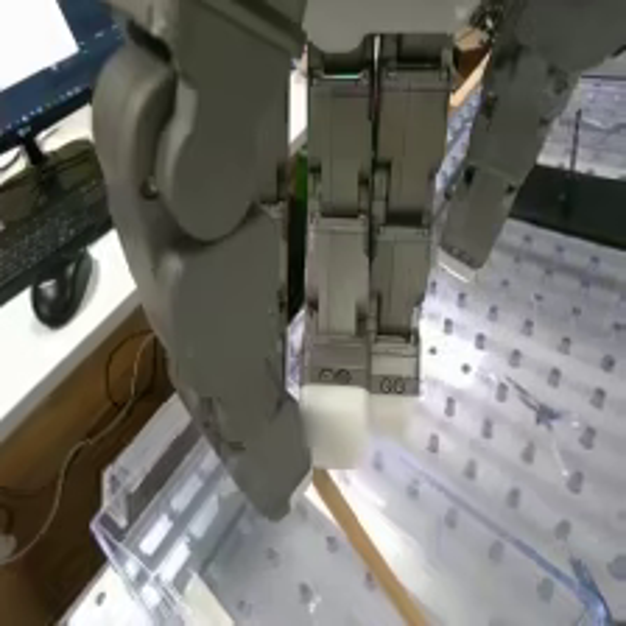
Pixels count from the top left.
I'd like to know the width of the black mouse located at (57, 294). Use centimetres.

6.0 centimeters

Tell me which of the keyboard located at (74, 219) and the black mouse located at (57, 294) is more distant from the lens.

the keyboard

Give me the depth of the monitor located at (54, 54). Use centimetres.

68.3 centimeters

